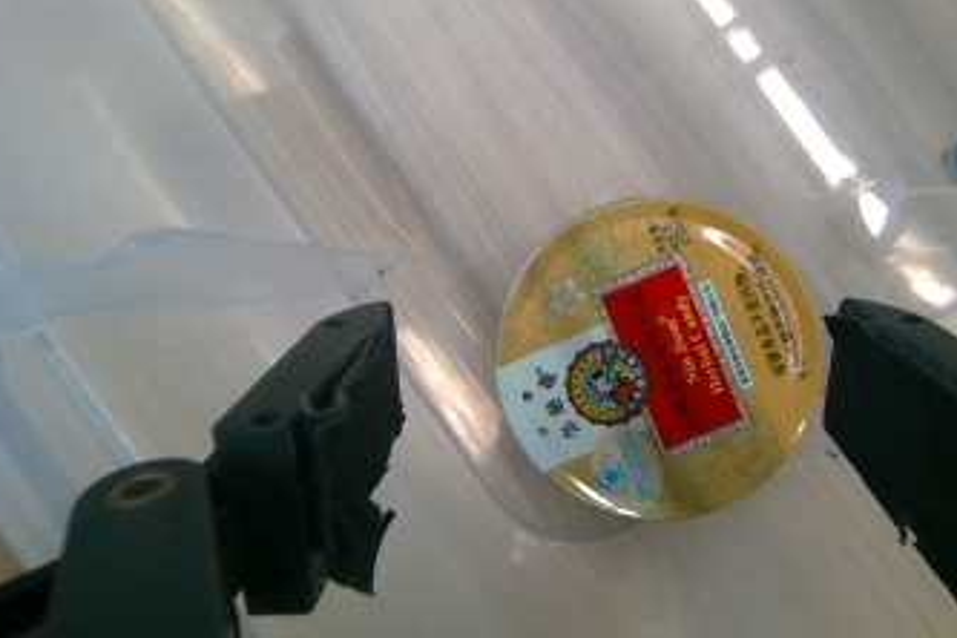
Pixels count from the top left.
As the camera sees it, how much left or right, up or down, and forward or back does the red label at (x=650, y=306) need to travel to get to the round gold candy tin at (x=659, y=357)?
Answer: 0.2 cm right; 1.1 cm down; 0.0 cm back
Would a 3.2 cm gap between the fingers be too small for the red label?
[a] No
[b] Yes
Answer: a
